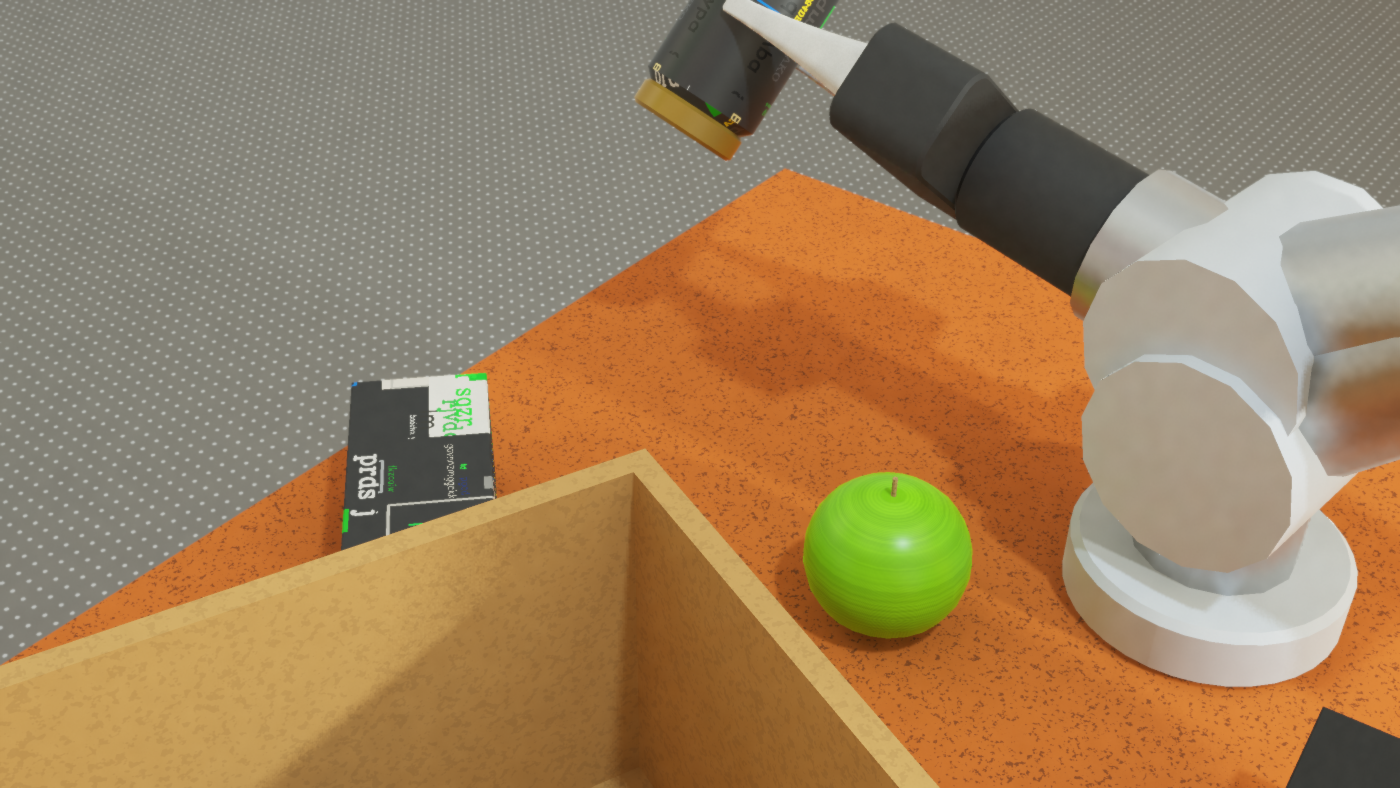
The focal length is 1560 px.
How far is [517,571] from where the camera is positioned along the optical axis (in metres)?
0.589

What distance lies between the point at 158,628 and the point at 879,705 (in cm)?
33.9

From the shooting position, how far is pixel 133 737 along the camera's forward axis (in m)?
0.538

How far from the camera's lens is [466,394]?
801 millimetres

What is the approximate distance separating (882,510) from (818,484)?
13.2 centimetres

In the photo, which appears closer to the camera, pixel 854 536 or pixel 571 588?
pixel 571 588

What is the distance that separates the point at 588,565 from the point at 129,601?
0.296 m

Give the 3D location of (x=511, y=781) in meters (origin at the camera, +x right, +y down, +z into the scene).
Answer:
(-0.079, 0.161, 0.652)

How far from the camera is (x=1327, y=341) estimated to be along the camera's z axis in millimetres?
636

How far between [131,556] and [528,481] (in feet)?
3.757

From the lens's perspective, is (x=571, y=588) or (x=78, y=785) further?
(x=571, y=588)

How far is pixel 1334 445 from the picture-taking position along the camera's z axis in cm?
65.4

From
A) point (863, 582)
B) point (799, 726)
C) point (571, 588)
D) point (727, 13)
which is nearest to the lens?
point (799, 726)

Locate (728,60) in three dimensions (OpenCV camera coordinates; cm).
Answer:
(1.5, -17.5, 81.9)

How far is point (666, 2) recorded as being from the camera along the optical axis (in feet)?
10.536

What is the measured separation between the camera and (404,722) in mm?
601

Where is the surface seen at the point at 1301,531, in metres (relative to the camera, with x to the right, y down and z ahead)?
(0.279, 0.064, 0.727)

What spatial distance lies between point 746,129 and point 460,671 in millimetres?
365

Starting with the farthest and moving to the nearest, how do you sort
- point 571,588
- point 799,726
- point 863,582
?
point 863,582 → point 571,588 → point 799,726

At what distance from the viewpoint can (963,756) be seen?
70.1cm

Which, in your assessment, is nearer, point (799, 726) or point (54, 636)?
point (799, 726)

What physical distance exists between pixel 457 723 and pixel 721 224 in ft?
1.772

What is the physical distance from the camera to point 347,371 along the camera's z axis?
214.3 cm
